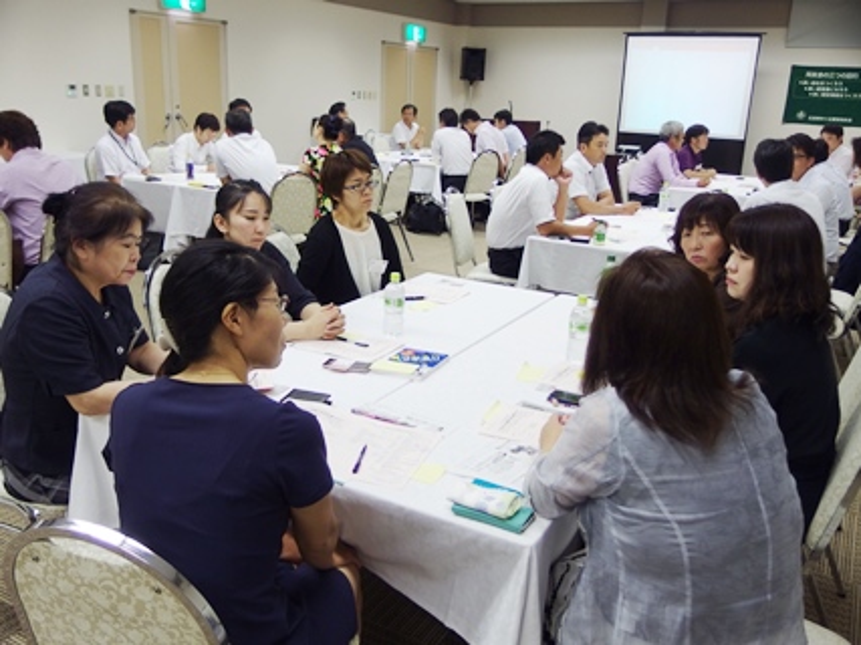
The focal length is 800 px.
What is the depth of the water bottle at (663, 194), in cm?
566.5
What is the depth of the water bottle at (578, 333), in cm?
239.5
